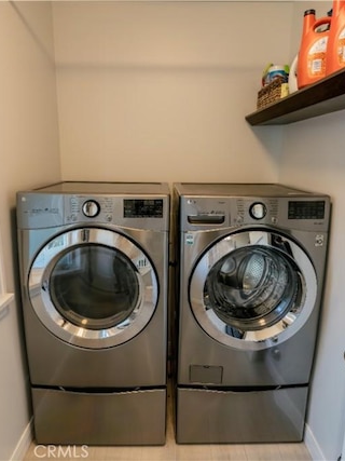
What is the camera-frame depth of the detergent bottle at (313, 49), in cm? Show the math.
Opposite edges: (312, 9), (305, 86)
True size parallel to the image plane ~ 27.7 cm
Size in pixels = sqrt((312 - 305)**2 + (86 - 9)**2) = 77 px
Focal length ~ 320 px
Depth = focal length * true size / size in pixels = 320 * 27.7 / 77 = 115.1 cm
